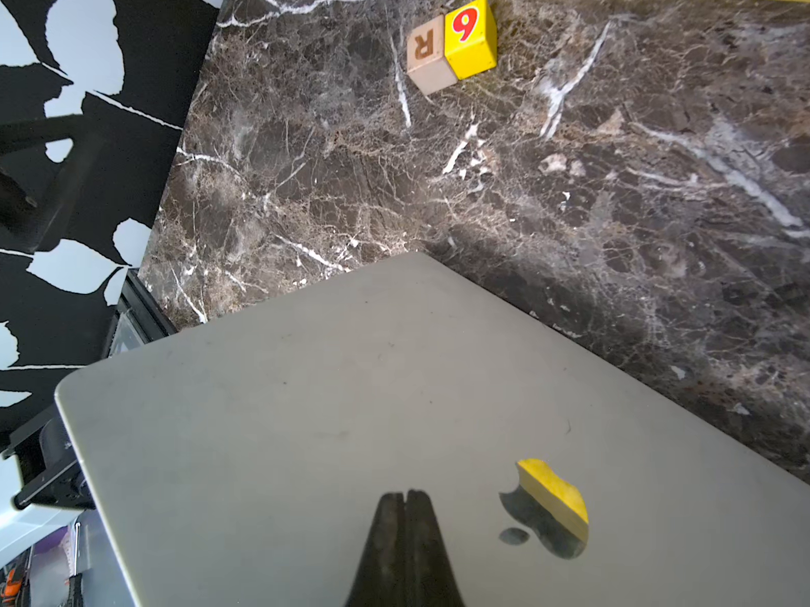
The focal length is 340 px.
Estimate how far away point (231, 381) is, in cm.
14.2
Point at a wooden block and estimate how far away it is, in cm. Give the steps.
Pixel: (429, 71)
Edges: (407, 60), (444, 52)
Size in the image = sqrt((444 - 407)^2 + (60 - 52)^2) = 38 px
Physical size: about 2.9 cm
Depth = focal length * physical size / size in the image = 340 * 2.9 / 38 = 25.9 cm
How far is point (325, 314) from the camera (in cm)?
18.9
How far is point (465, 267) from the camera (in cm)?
25.6
